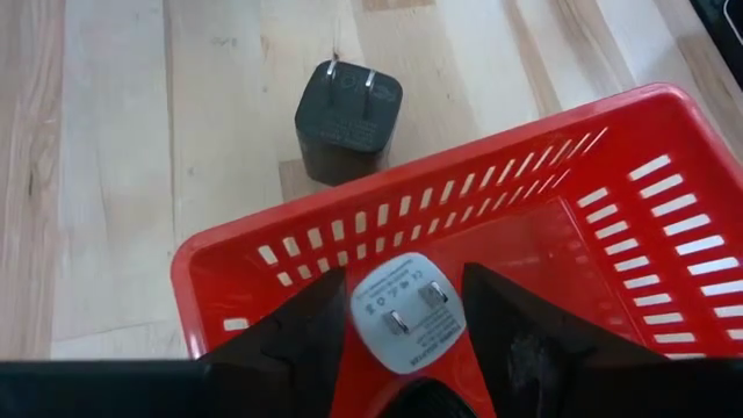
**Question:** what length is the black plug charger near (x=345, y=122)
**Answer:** approximately 1.8 inches

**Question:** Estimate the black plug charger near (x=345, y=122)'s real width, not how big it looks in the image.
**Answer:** approximately 1.3 inches

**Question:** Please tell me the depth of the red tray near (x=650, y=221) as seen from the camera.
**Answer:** approximately 5.1 inches

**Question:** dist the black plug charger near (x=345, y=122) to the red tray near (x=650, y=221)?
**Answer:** approximately 4.3 inches

